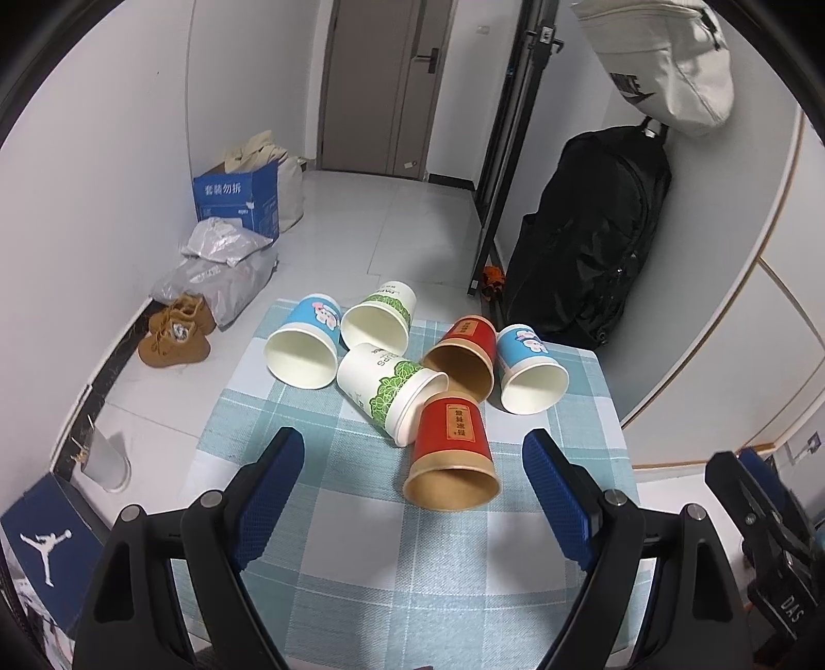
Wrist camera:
Q: between the red cup at pixel <451, 454> and the green-leaf cup at pixel <390, 395> which is further from camera
A: The green-leaf cup
Q: how wide the red cup at pixel <451, 454> is?
A: 2.3 in
Q: What's the depth of the small table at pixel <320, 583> in this frame?
A: 6.9 in
